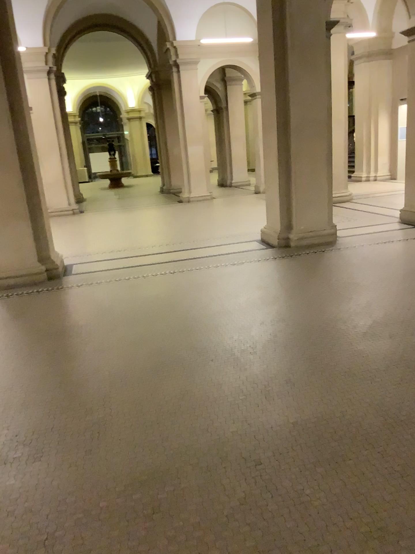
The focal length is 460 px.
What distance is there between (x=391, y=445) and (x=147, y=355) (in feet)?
6.63

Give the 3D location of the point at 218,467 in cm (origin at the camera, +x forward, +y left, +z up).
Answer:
(235, -6, -101)

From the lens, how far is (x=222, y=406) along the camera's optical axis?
2.92 metres

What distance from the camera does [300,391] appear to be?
9.88ft

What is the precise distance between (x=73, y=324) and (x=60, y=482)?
2.42 meters

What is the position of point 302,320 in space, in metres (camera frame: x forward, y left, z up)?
(4.20, -0.88, -0.45)

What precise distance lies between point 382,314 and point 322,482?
2.33 metres

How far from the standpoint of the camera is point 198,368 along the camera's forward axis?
348 cm

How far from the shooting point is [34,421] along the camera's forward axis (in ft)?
9.60

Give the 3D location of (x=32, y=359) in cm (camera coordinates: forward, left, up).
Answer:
(385, 146, -74)

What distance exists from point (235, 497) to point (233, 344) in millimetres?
1773

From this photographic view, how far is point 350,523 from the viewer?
6.37 ft

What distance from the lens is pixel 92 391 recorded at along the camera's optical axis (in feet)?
10.6

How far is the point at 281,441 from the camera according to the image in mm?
2525

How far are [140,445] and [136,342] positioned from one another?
5.11 feet

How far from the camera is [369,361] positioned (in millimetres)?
3328

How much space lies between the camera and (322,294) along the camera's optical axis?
4832mm

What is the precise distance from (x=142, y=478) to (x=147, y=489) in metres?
0.08
